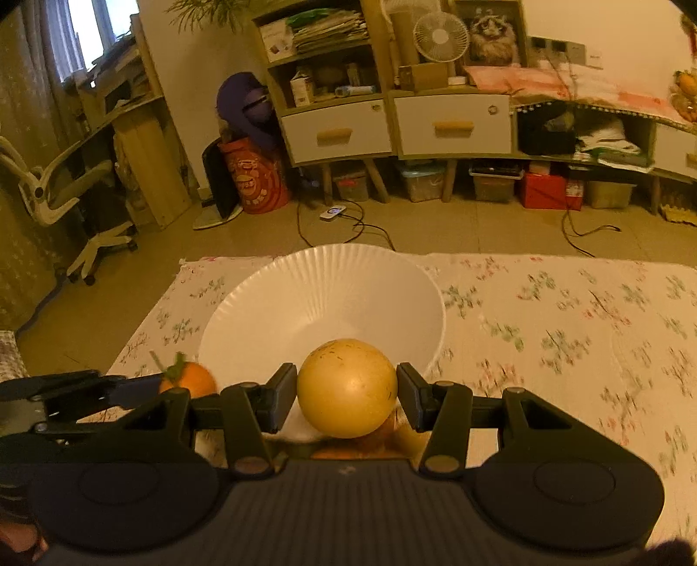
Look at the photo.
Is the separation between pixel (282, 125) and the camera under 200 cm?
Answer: Yep
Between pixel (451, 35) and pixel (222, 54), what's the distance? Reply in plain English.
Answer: Pixel (451, 35) and pixel (222, 54) sit about 99.0 cm from each other.
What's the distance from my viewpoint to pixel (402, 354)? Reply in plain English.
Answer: From where the picture was taken, pixel (402, 354) is about 24.3 cm away.
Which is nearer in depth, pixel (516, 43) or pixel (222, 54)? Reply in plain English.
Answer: In the comparison between pixel (516, 43) and pixel (222, 54), the closer to the camera is pixel (516, 43).
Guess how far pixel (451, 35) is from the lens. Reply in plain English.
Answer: Pixel (451, 35) sits 75.3 cm from the camera.
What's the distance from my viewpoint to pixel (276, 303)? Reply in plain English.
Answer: Pixel (276, 303) is at a depth of 32.5 cm.
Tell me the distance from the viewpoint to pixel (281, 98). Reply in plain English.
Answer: Relative to the camera, pixel (281, 98) sits at a depth of 98.7 cm.
